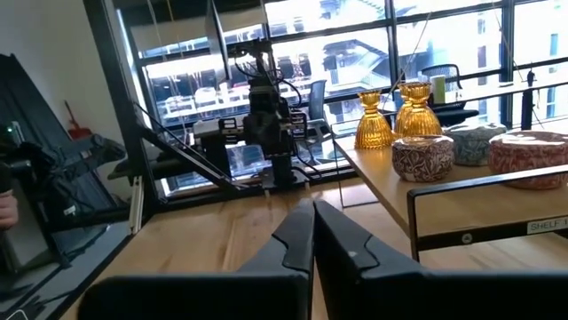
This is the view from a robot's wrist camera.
<question>Does the surface at (174, 39) fall at a range of less than 6.8 m from the camera?</question>
<answer>yes</answer>
<question>Depth check: which is nearer the camera, the surface at (30, 308) or the surface at (524, 24)?</question>
<answer>the surface at (30, 308)</answer>
<question>Answer this for the image: the surface at (408, 45) closer to the camera than the surface at (424, 182)?</question>
<answer>no</answer>
